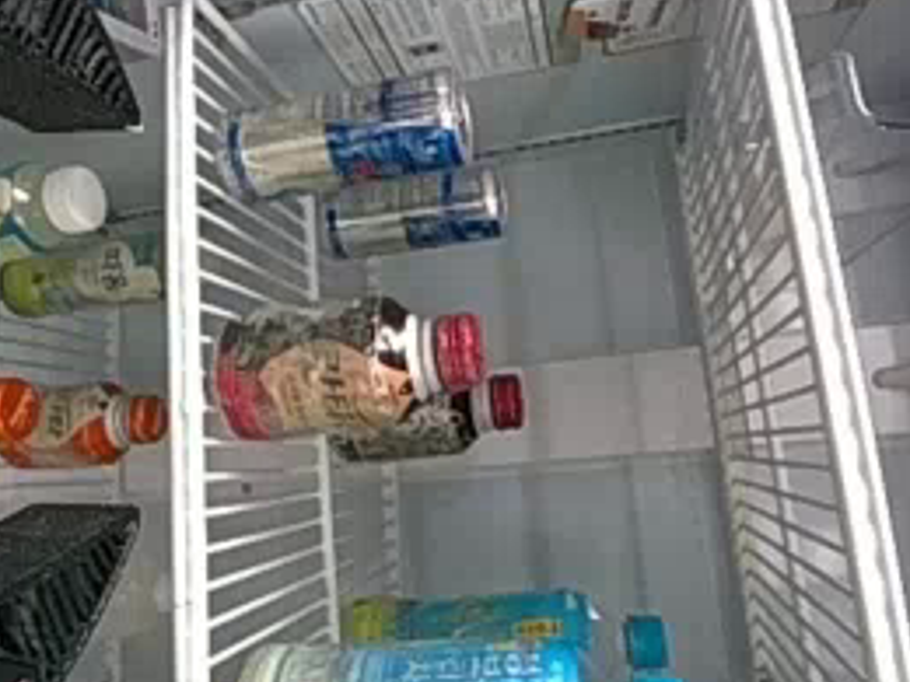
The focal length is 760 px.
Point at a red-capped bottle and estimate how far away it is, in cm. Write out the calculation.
Location: (449, 421)
Endpoints: (351, 461), (522, 398)
Span in the image = sqrt((522 - 351)**2 + (461 - 398)**2) = 182 px
Actual span ~ 12.4 cm
Depth = focal length * actual span / span in the image = 760 * 12.4 / 182 = 51.8 cm
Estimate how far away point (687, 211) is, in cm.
63.8
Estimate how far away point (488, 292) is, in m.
0.690
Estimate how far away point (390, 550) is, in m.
0.648
